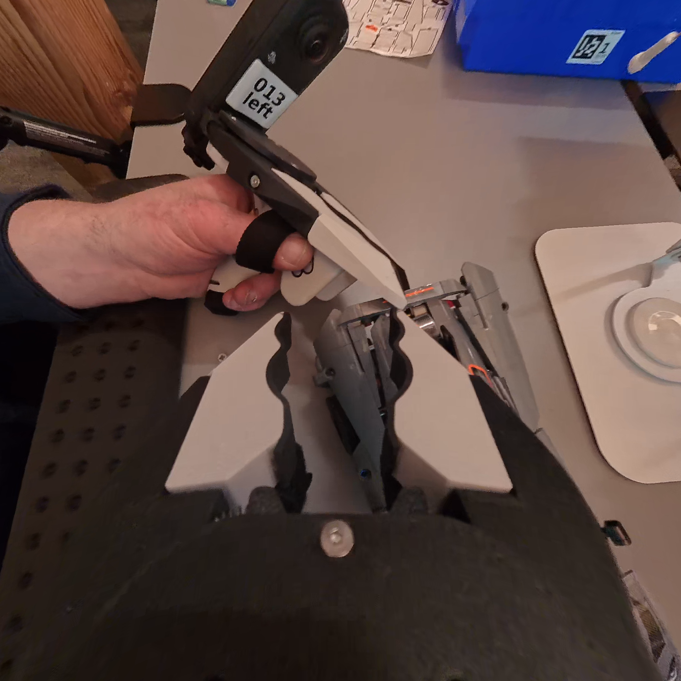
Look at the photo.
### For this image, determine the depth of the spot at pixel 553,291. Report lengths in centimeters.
Approximately 26.1 cm.

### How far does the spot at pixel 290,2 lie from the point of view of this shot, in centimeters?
Its depth is about 14.1 cm.

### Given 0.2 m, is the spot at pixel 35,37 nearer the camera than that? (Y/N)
N

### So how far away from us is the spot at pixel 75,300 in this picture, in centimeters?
19.6 cm, roughly.

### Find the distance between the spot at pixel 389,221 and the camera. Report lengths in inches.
It's 11.4 in away.

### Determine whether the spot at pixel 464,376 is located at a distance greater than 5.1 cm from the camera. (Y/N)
Y

